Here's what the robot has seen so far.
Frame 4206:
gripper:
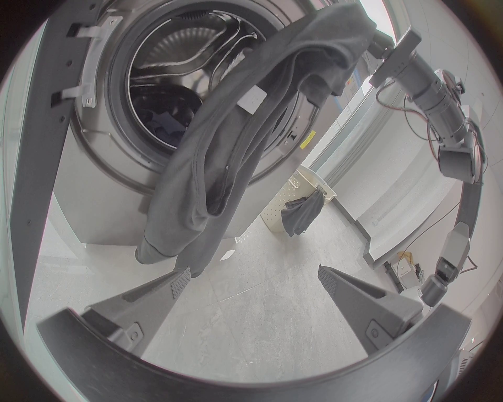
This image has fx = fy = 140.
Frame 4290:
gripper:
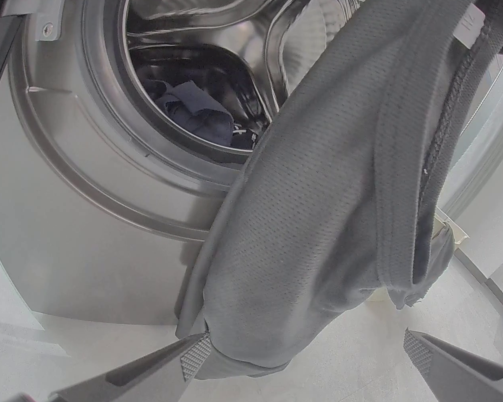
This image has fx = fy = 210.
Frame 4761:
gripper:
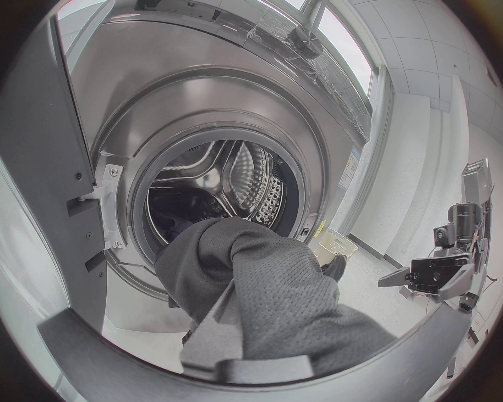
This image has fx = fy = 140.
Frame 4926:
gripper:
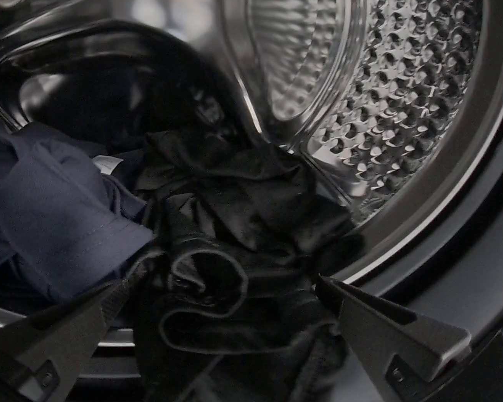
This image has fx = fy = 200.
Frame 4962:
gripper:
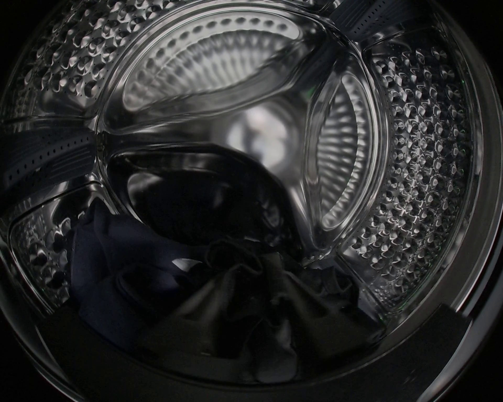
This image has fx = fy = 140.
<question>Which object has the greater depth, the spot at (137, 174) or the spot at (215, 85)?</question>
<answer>That would be the spot at (137, 174).</answer>
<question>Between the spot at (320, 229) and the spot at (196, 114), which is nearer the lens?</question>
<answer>Looks like the spot at (196, 114).</answer>
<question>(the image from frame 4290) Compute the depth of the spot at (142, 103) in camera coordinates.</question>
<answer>It's about 20.5 cm away.</answer>
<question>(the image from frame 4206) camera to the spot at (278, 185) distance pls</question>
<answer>Around 43.2 cm.</answer>
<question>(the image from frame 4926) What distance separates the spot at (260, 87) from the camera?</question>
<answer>21.7 cm.</answer>
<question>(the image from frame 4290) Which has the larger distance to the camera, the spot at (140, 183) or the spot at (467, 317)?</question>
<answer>the spot at (467, 317)</answer>
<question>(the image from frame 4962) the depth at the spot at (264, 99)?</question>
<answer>Approximately 12.4 cm.</answer>
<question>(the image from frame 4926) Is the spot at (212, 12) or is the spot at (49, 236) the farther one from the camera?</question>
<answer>Looks like the spot at (212, 12).</answer>
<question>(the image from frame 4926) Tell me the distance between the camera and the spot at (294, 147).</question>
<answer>About 30.6 cm.</answer>
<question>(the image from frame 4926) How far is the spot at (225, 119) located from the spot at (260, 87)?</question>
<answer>Just about 6.2 cm.</answer>
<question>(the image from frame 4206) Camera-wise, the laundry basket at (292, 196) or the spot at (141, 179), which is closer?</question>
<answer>The closer one is the spot at (141, 179).</answer>
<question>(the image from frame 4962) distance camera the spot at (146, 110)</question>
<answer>I'd say 12.4 cm.</answer>
